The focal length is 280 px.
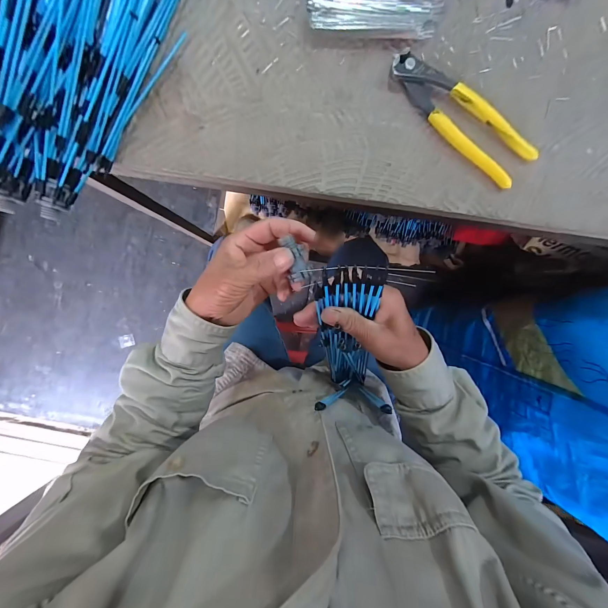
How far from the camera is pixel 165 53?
28.8cm

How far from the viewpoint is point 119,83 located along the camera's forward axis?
0.891 feet

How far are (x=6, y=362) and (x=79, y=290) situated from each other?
0.390 m

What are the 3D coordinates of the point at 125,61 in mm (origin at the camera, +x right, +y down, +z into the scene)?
(-175, -237, 270)

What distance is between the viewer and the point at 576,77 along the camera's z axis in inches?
10.90

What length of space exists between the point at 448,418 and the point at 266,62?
1.349 ft

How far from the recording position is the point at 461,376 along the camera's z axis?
0.301 m

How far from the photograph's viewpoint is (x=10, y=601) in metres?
0.130

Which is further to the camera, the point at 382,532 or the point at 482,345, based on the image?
the point at 482,345

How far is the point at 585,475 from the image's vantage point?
0.364 metres

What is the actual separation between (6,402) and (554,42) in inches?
67.15

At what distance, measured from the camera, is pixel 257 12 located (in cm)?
28.7

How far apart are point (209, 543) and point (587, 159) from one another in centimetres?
45.5

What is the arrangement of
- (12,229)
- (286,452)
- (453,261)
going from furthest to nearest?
(12,229) → (453,261) → (286,452)

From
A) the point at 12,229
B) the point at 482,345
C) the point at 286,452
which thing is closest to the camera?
the point at 286,452

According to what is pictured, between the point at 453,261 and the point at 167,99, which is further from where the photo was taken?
the point at 453,261

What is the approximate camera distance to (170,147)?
289 mm

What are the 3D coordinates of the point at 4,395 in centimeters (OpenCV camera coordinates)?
(-113.9, 34.7, 104.4)

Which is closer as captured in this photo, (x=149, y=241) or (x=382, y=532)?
(x=382, y=532)

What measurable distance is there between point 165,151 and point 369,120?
0.216 metres

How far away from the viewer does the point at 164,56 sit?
0.288 meters

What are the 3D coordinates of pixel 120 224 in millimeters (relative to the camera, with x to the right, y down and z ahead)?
(-695, -302, 1040)

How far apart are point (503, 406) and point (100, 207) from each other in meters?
1.337
